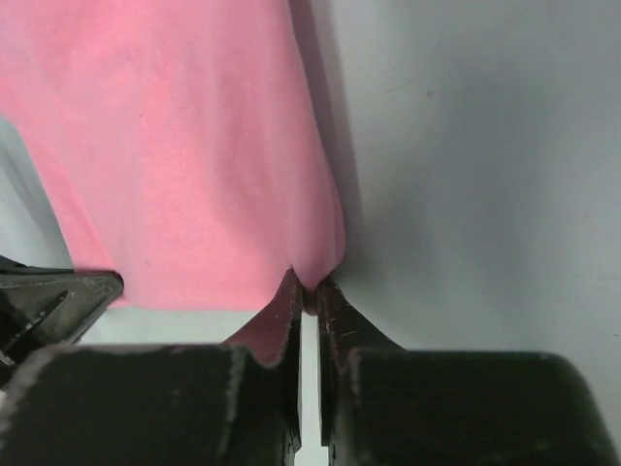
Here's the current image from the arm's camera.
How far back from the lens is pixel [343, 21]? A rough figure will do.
around 11 cm

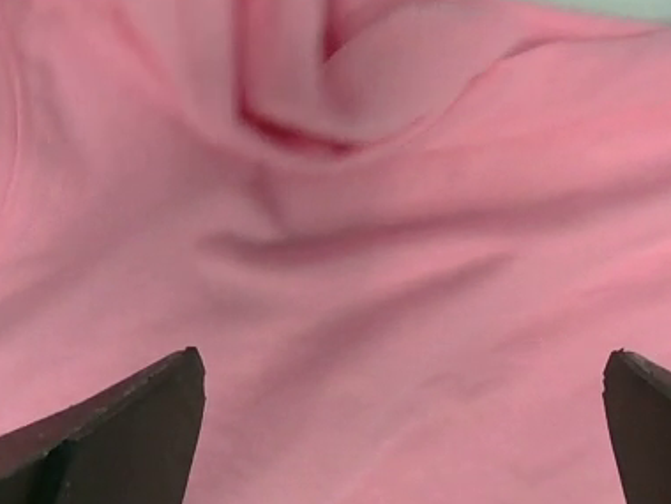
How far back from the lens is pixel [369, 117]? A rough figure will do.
around 23 cm

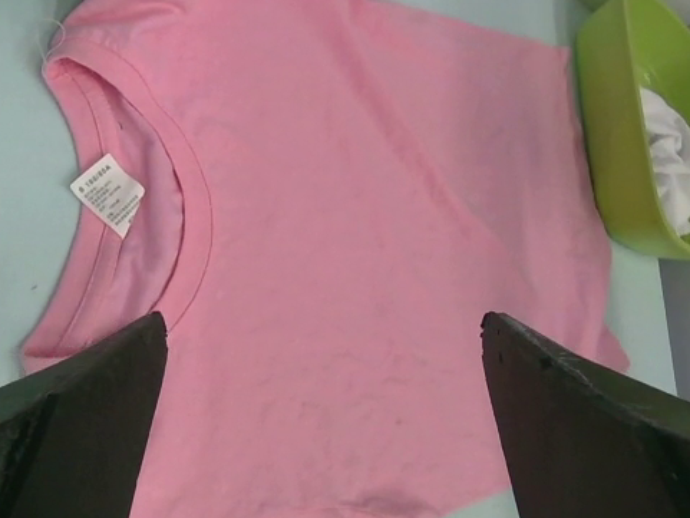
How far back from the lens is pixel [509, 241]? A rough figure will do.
around 56 cm

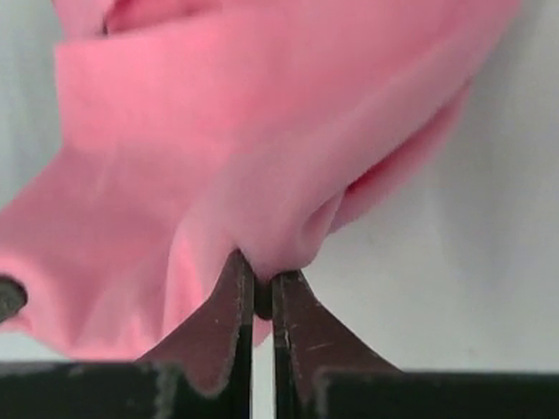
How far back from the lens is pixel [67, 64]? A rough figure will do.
around 30 cm

